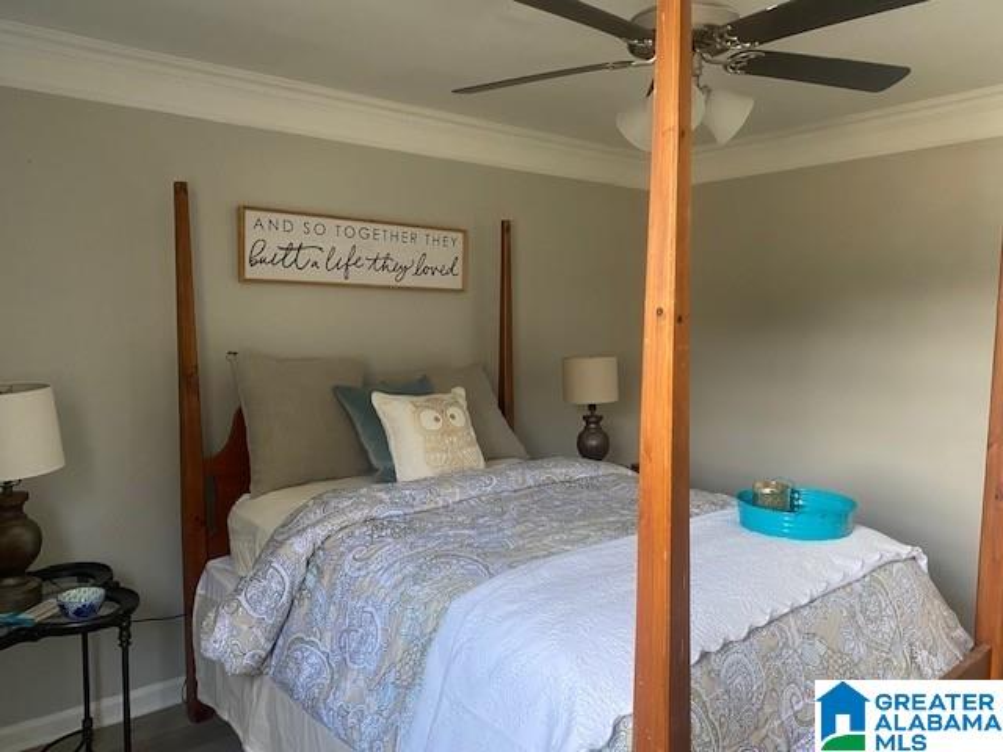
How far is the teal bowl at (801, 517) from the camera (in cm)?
208.0
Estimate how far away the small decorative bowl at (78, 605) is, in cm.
211.3
